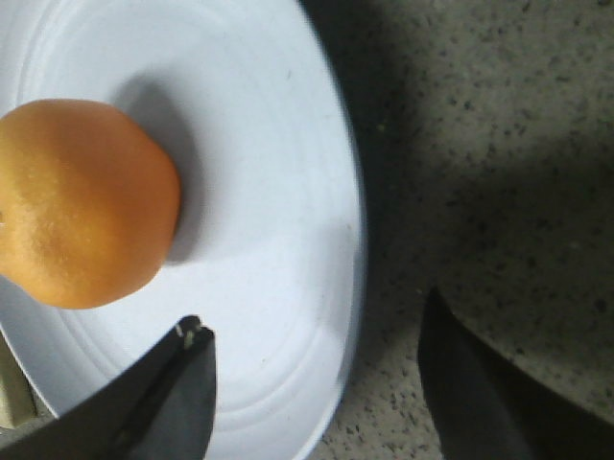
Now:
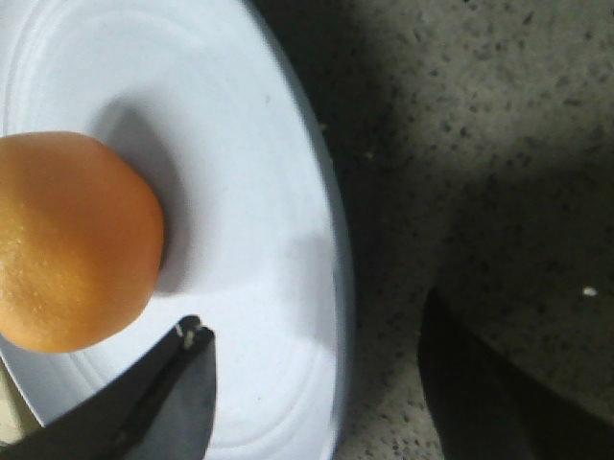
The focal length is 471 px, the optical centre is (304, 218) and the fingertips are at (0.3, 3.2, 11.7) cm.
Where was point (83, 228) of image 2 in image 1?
[112, 186]
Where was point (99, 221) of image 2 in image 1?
[125, 181]
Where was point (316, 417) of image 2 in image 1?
[321, 372]
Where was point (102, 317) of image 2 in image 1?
[123, 273]
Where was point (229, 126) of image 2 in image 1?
[250, 101]
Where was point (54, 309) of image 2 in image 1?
[79, 261]
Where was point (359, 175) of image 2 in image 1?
[369, 146]
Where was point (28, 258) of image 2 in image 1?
[59, 210]
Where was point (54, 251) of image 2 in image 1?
[84, 205]
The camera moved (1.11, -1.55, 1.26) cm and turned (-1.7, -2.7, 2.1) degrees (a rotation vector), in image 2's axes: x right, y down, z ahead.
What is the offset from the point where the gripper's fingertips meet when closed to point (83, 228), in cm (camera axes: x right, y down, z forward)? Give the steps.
Same point in image 1: (112, 186)
Lens distortion: small
Without the rotation = (112, 186) rotated by (1.7, 2.7, -2.1) degrees = (136, 179)
Shift in x = 136 - 83 = 53 px
Pixels from centre = 136 - 304 = -168 px
Depth = (focal length * move right - pixels from centre * move ahead) / shift = (471 * 1.11 - (-168) * 1.26) / 53 = (522.81 - (-211.68)) / 53 = 734.49 / 53 = 13.9 cm
Right of the camera = (x - centre x) * depth / focal length = (83 - 304) * 13.9 / 471 = -6.5 cm
Down from the camera = (y - centre y) * depth / focal length = (228 - 218) * 13.9 / 471 = 0.3 cm
Offset = (right, down, depth) - fingertips = (-6.5, 0.3, 13.9) - (0.3, 3.2, 11.7) = (-6.8, -2.9, 2.2) cm
Would the fingertips close on that exact spot? no
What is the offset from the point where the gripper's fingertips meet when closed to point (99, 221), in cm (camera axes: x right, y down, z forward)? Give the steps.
Same point in image 1: (125, 181)
Lens distortion: small
Without the rotation = (125, 181) rotated by (1.7, 2.7, -2.1) degrees = (148, 174)
Shift in x = 148 - 99 = 49 px
Pixels from centre = 148 - 304 = -156 px
Depth = (focal length * move right - pixels from centre * move ahead) / shift = (471 * 1.11 - (-156) * 1.26) / 49 = (522.81 - (-196.56)) / 49 = 719.37 / 49 = 14.7 cm
Right of the camera = (x - centre x) * depth / focal length = (99 - 304) * 14.7 / 471 = -6.4 cm
Down from the camera = (y - centre y) * depth / focal length = (221 - 218) * 14.7 / 471 = 0.1 cm
Offset = (right, down, depth) - fingertips = (-6.4, 0.1, 14.7) - (0.3, 3.2, 11.7) = (-6.7, -3.1, 3.0) cm
Would the fingertips close on that exact spot? no
